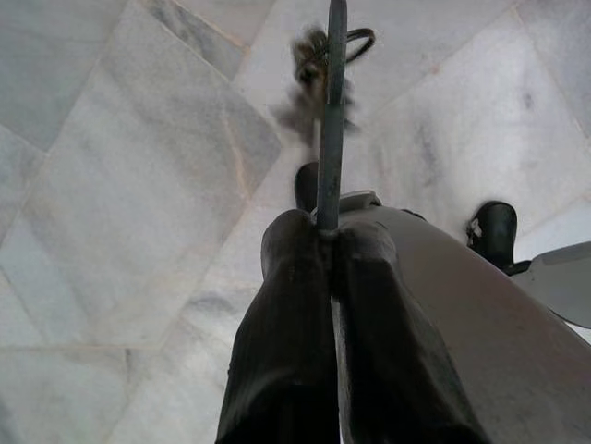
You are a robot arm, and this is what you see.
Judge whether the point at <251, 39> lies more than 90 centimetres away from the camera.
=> no
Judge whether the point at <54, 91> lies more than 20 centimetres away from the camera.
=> yes
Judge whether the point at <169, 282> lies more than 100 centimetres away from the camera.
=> no
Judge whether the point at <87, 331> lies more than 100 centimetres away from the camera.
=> no
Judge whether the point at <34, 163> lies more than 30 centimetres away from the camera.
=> yes
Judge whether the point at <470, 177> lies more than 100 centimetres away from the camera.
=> no
